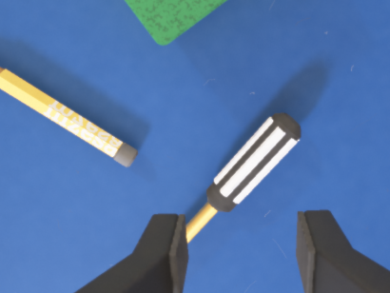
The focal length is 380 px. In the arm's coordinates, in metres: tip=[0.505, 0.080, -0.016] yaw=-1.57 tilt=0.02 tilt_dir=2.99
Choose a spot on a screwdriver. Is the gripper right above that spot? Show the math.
Screwdriver: pixel (247, 169)
Spot straight below the gripper: (240, 180)
Offset right in the picture ≈ 0.003 m
Offset up in the picture ≈ 0.005 m
Picture right, in the arm's axes = (cos(yaw), sin(yaw)) = (cos(-1.57), sin(-1.57)) = (0.001, -1.000)
Picture up, in the arm's axes = (-sin(yaw), cos(yaw)) = (1.000, 0.001)
Move = offset right * picture right + offset up * picture up = 0.003 * (0.001, -1.000) + 0.005 * (1.000, 0.001) = (0.005, -0.003) m
Target = tip + move = (0.505, 0.080) + (0.005, -0.003) = (0.510, 0.077) m
Distance to move = sqrt(0.005^2 + (-0.003)^2) = 0.006 m
Lined up (within 0.02 m)? 0.006 < 0.02, so yes
